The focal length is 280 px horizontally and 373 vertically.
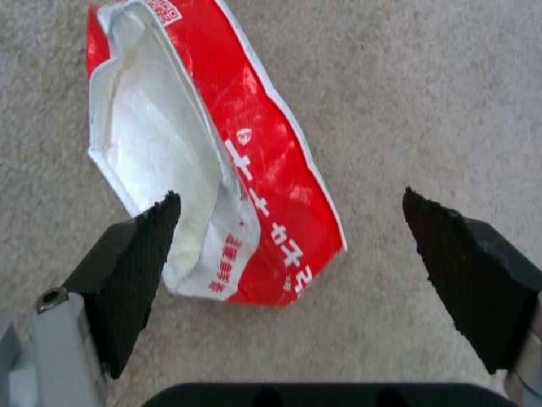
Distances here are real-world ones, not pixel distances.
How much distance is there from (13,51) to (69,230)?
7.8 cm

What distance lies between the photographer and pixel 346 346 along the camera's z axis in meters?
0.183

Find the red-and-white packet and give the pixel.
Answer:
(226, 146)

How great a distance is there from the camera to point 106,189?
0.151m

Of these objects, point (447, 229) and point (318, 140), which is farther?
point (318, 140)

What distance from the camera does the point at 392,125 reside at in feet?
0.720

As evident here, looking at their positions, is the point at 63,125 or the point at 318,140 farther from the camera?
the point at 318,140

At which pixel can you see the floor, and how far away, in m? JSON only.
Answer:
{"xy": [423, 85], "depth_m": 0.235}

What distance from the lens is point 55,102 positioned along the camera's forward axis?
149 millimetres

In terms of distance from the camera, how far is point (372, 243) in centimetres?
19.8

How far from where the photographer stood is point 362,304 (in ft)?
0.620

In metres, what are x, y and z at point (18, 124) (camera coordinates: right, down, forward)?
(-0.133, -0.031, 0.142)

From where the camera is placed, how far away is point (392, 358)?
0.622ft

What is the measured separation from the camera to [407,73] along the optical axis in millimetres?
232

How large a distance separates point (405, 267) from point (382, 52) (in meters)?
0.132

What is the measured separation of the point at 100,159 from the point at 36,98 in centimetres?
5.5

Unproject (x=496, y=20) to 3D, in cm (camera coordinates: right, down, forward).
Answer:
(20.9, -12.8, 25.8)

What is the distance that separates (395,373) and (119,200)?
0.640ft

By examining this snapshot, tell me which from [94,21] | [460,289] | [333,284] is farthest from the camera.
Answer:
[333,284]
